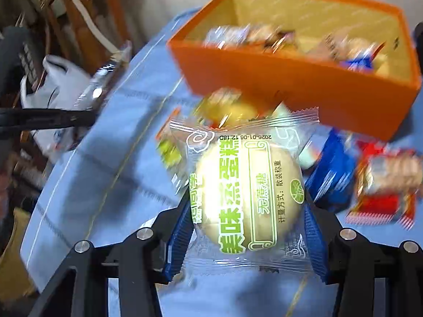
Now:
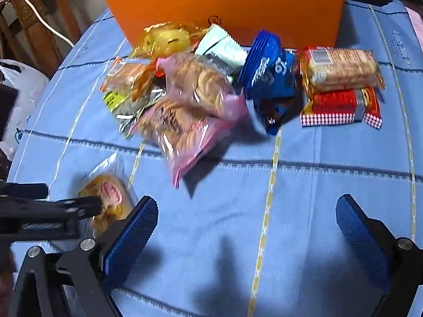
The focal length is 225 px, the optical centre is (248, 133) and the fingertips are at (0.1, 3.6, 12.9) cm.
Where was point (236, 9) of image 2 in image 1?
[306, 90]
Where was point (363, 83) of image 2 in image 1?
[407, 191]
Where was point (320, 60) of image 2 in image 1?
[377, 169]
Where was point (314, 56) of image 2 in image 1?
[372, 163]
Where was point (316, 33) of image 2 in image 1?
[378, 124]
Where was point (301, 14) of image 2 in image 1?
[368, 108]
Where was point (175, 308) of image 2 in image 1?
out of view
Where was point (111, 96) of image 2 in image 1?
[167, 148]
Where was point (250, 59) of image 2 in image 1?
[316, 167]
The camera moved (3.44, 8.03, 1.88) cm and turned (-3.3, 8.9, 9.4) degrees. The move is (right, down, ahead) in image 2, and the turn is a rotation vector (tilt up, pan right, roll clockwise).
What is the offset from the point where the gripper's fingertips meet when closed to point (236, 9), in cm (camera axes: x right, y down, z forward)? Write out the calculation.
Same point in image 1: (306, 90)
Lens distortion: too large to triangulate
Depth by eye ~ 24.8 cm
Right of the camera ~ -1.5 cm
Down from the camera ~ -15.5 cm
From the fingertips = (right, down, depth) - fingertips = (-1.5, -15.5, 24.8) - (0.1, 3.6, 12.9) = (-1.6, -19.1, 11.9) cm
Would the fingertips close on that exact spot? no
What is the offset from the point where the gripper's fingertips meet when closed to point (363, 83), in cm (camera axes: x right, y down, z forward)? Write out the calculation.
Same point in image 1: (407, 191)
Lens distortion: too large to triangulate
Depth by eye ~ 21.7 cm
Right of the camera ~ 12.5 cm
Down from the camera ~ -5.4 cm
From the fingertips = (right, down, depth) - fingertips = (12.5, -5.4, 21.7) - (0.1, 3.6, 12.9) = (12.4, -9.0, 8.8) cm
Would the fingertips close on that exact spot? no
